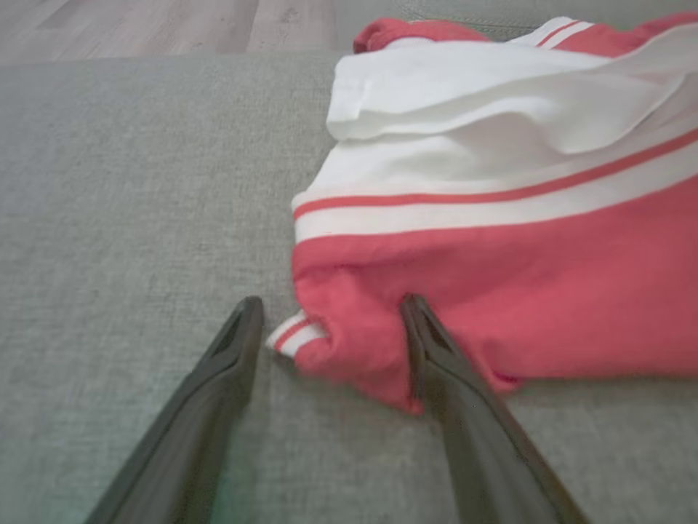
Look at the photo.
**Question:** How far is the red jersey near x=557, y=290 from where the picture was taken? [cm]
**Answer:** 9.9 cm

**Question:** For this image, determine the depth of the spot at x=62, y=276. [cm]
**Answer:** 10.3 cm

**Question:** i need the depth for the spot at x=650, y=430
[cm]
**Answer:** 8.3 cm

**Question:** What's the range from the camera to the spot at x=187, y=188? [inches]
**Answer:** 5.1 in

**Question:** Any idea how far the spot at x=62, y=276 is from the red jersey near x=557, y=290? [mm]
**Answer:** 146 mm

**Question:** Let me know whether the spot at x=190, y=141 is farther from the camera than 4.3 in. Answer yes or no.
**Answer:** yes

